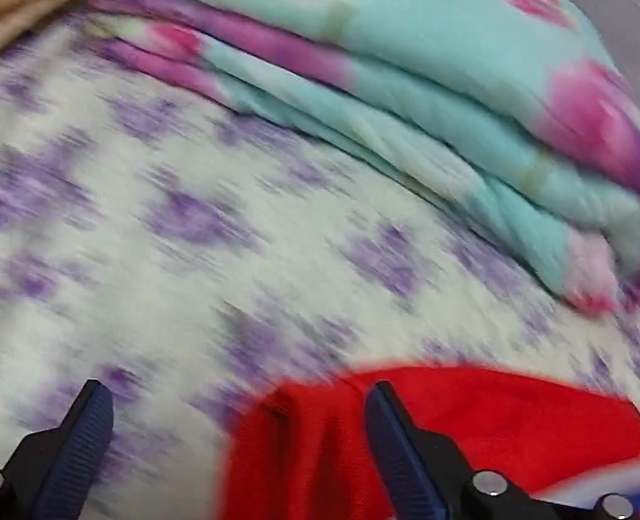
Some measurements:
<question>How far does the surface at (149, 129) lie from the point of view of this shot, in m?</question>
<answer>I'd estimate 0.230 m.</answer>
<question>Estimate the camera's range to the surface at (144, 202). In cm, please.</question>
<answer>It's 19.8 cm away.</answer>
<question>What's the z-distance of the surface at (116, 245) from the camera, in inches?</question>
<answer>Its depth is about 7.0 in.</answer>
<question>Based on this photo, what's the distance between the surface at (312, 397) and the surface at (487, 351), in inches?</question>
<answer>It's about 4.3 in.</answer>
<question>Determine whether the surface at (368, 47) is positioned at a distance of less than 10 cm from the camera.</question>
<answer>nope</answer>
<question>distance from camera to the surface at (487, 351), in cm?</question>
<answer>Roughly 22.0 cm from the viewpoint.</answer>
